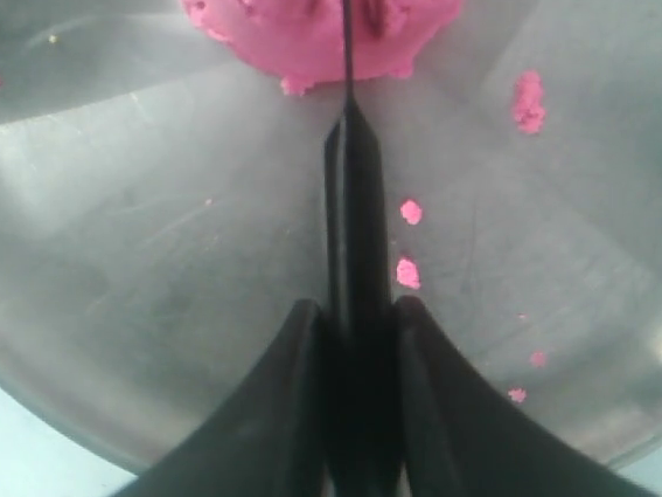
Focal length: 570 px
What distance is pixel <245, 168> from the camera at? Somewhere near 13.7 centimetres.
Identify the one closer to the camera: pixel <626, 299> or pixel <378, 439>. Pixel <378, 439>.
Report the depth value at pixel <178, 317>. 14.4 centimetres.
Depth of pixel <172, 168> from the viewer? About 13.7 centimetres from the camera.
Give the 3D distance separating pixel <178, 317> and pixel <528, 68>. Just about 10.3 centimetres.
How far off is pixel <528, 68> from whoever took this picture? I'd estimate 13.3 centimetres.
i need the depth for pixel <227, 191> Depth: 13.8 centimetres.
